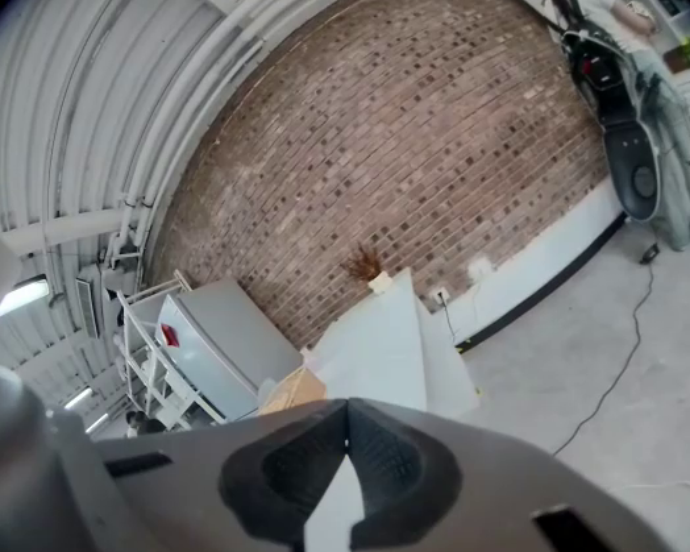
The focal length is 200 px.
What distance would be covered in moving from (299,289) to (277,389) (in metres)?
0.97

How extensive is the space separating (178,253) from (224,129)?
120.5 centimetres

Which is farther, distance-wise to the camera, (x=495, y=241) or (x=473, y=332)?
(x=473, y=332)

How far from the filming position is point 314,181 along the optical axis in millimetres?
1201

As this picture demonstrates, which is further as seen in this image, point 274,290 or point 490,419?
point 274,290

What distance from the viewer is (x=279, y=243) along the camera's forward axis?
135.5 centimetres

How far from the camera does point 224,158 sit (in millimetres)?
1296

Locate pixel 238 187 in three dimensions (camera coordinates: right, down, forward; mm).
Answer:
(-773, -660, 1325)

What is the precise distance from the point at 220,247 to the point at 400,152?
147.8cm

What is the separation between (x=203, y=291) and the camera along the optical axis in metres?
1.15

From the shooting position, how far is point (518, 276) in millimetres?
1020

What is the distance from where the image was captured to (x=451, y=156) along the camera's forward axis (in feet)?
3.23

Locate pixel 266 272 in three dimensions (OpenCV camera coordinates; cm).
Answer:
(-58.5, -3.6, 143.6)

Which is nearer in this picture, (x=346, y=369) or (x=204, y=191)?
(x=346, y=369)

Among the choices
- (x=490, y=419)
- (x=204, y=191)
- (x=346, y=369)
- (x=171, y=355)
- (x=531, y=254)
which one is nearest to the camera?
(x=346, y=369)

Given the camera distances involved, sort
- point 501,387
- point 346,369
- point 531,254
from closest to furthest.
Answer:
point 346,369 → point 501,387 → point 531,254

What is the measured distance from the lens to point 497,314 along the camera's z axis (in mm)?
1103

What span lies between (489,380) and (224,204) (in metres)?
2.14

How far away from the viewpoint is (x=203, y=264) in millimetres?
1575

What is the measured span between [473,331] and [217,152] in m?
2.29

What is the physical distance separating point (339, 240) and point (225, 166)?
3.481ft

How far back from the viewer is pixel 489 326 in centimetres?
109.6

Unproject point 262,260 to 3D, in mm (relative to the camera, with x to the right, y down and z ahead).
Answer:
(-609, -124, 1420)
